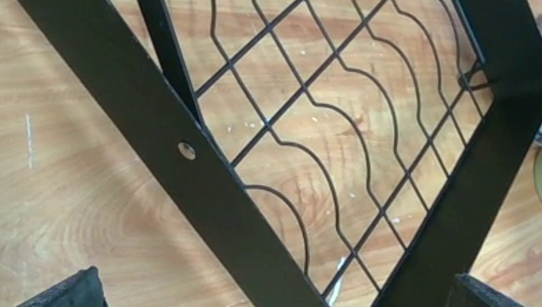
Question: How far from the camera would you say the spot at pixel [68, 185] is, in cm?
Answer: 26 centimetres

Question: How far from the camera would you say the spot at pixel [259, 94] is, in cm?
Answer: 34 centimetres

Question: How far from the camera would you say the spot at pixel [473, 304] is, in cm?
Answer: 13 centimetres

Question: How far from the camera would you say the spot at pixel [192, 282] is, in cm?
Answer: 29 centimetres

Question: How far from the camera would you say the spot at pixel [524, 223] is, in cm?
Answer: 52 centimetres

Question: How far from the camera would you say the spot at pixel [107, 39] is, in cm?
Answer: 22 centimetres

